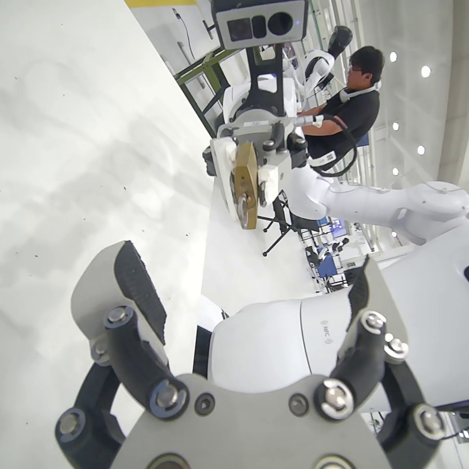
**Relative to the silver disc at pixel (243, 205), how far left/right, up/down and forward/back is the lock at pixel (244, 181), using the camera's directions?**
right: 0.1 cm, up: 1.2 cm and back: 0.8 cm

**Is the lock at pixel (244, 181) too wide for the robot's fingers, which open to 3.4 cm?**
no

